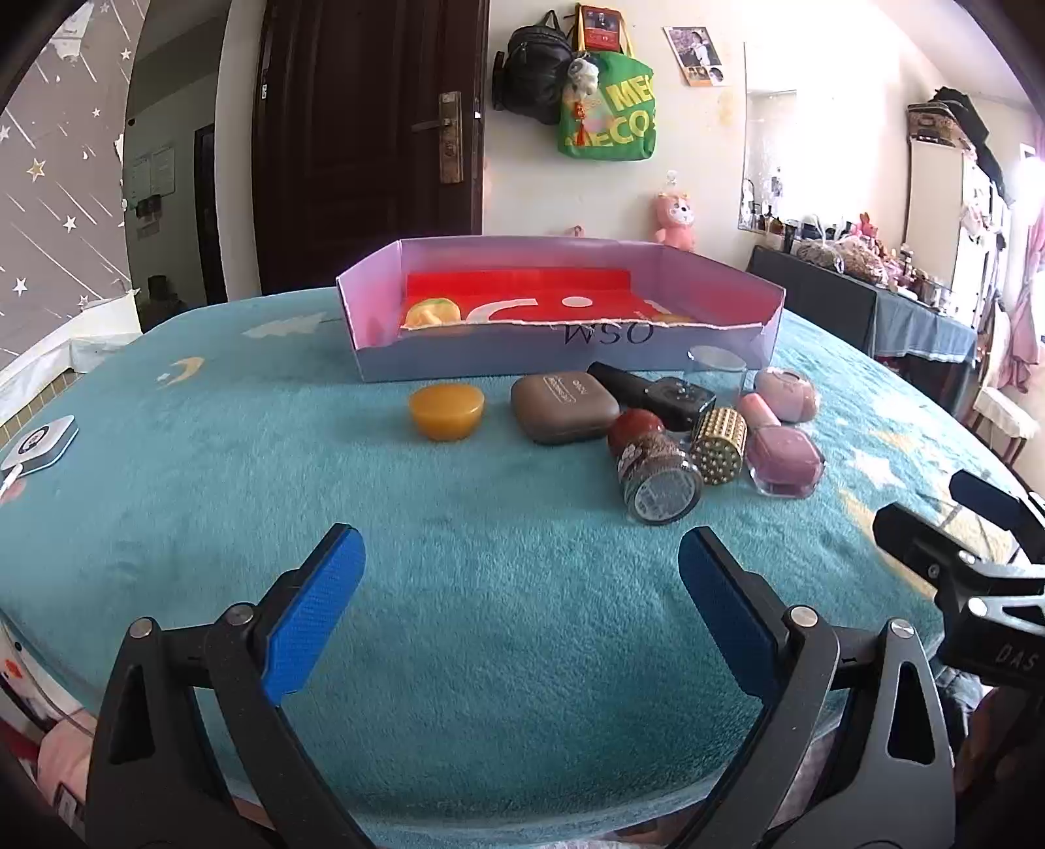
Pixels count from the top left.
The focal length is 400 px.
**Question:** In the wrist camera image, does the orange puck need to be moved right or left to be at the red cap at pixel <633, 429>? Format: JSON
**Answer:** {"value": "right"}

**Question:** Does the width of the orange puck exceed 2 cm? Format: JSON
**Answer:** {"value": true}

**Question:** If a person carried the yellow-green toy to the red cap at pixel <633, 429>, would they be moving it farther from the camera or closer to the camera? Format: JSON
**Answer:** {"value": "closer"}

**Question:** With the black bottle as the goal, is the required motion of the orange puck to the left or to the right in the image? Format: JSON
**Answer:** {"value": "right"}

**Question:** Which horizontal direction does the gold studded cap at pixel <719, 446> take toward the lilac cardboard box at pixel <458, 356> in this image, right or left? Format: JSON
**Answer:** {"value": "left"}

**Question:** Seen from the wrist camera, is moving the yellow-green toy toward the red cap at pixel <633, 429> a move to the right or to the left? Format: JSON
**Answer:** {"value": "right"}

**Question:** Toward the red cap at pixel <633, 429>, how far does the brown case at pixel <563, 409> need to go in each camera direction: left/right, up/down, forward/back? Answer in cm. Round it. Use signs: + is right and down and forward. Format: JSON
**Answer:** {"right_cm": 3, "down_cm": 1, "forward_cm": -2}

